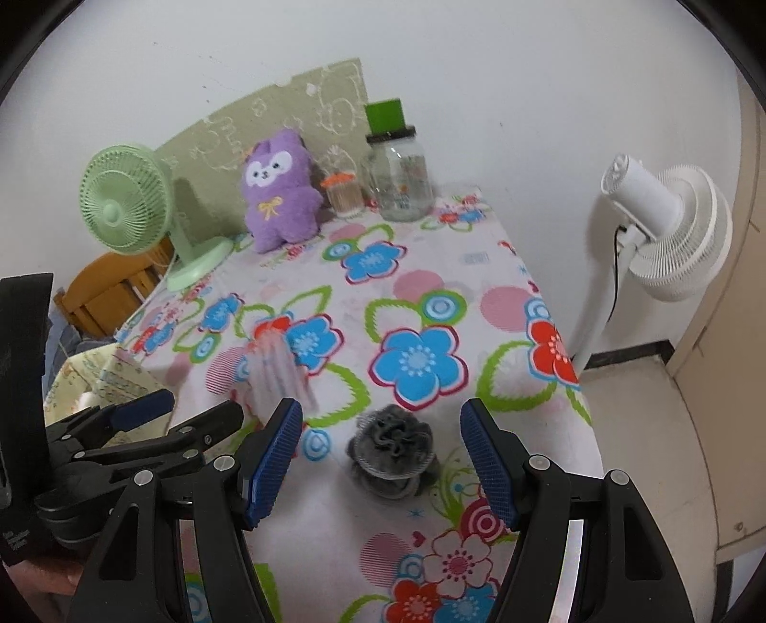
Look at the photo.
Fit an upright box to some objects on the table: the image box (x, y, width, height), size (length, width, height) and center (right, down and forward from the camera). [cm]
- gray mesh scrubber: [347, 404, 92, 95]; [4.8, 3.4, 5.8]; [0.6, 8.4, 15.1] cm

